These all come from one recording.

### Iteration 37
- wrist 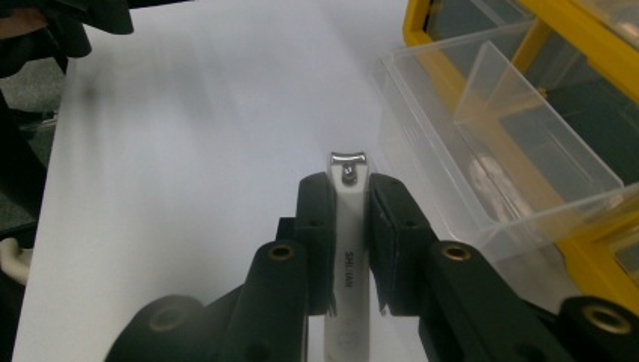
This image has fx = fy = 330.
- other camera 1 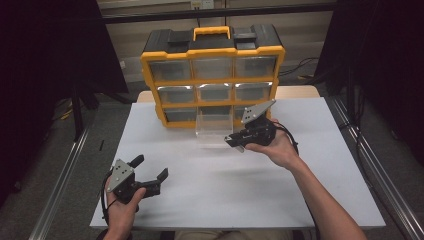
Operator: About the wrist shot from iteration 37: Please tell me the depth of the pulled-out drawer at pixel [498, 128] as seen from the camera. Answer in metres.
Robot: About 0.223 m.
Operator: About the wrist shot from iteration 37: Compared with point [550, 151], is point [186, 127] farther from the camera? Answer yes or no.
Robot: Yes.

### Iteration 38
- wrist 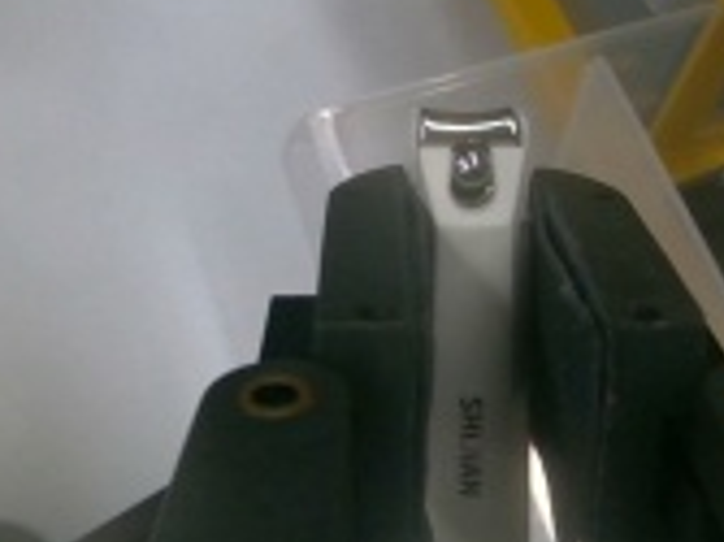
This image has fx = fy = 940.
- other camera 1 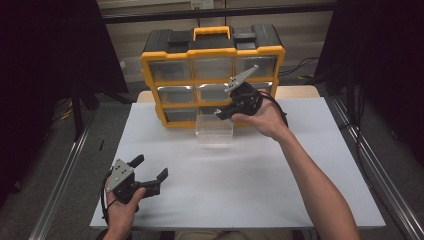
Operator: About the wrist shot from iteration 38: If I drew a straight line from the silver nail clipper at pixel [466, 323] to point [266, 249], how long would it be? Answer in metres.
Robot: About 0.221 m.

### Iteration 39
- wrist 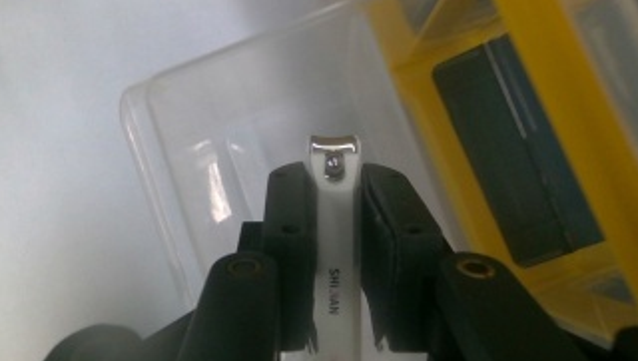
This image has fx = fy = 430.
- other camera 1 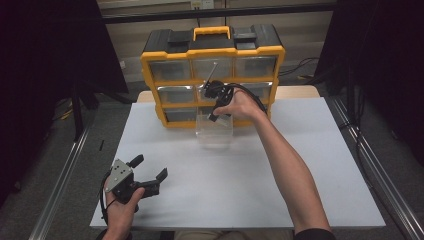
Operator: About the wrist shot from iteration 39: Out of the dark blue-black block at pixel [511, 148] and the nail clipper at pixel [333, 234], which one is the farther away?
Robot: The dark blue-black block.
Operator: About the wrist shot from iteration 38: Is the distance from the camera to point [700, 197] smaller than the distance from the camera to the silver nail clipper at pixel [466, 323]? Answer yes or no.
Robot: No.
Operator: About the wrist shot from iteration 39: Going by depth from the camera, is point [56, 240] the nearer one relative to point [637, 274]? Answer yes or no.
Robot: No.
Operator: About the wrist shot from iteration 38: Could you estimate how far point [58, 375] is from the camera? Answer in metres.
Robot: About 0.284 m.
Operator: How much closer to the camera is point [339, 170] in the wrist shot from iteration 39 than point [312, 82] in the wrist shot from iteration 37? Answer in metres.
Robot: 0.241 m.
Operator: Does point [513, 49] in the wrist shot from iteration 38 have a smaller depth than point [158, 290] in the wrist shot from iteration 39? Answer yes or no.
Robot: No.
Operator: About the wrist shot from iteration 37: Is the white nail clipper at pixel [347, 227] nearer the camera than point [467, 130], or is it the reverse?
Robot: The white nail clipper at pixel [347, 227].
